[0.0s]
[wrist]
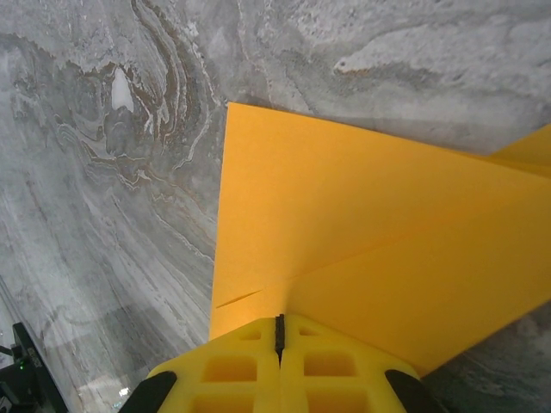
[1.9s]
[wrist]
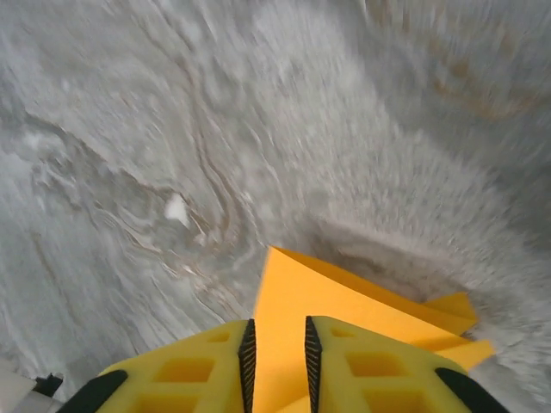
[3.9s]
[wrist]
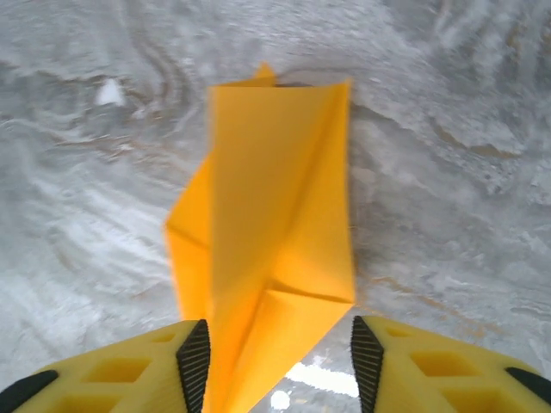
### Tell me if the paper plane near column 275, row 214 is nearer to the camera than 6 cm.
no

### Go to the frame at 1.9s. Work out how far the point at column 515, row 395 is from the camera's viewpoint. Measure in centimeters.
11 cm

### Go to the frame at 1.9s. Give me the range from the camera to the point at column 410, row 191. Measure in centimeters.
13 cm

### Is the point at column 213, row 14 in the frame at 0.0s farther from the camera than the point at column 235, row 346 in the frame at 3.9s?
no

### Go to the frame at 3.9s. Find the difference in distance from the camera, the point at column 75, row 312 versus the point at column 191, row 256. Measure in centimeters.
4 cm

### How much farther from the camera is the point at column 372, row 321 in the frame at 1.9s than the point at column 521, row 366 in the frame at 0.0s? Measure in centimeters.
6 cm

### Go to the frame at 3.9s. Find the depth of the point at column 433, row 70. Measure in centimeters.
16 cm

